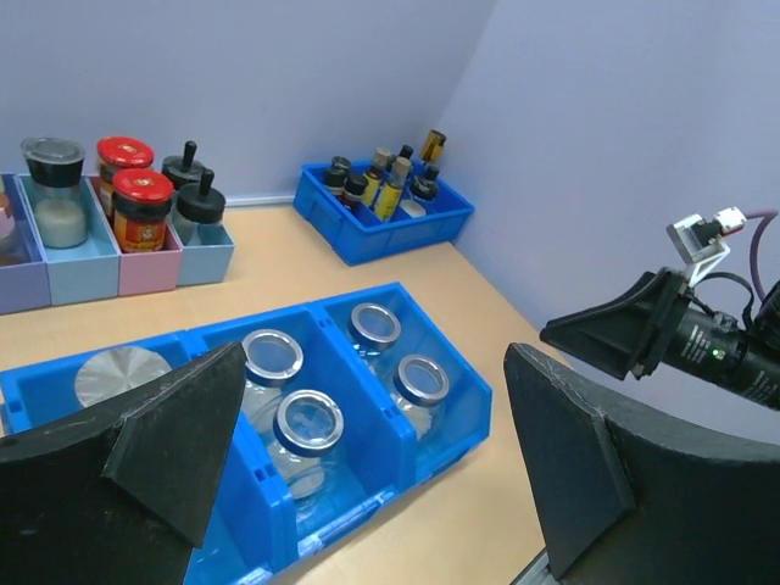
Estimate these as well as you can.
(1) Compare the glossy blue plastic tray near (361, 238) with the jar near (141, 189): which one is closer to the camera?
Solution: The jar
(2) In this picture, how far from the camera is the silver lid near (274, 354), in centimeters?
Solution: 51 cm
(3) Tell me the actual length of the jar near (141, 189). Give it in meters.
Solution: 0.10 m
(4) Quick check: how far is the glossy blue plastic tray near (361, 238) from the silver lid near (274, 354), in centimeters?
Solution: 35 cm
